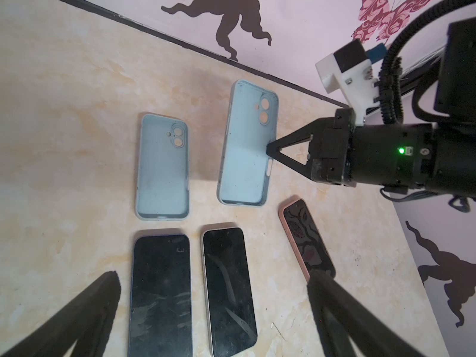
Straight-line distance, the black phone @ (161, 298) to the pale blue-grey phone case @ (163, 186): 130 mm.
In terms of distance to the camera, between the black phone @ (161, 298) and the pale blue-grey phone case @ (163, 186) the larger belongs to the pale blue-grey phone case.
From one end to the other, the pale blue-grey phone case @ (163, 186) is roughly 151 mm.
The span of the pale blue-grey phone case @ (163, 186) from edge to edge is 72 mm.
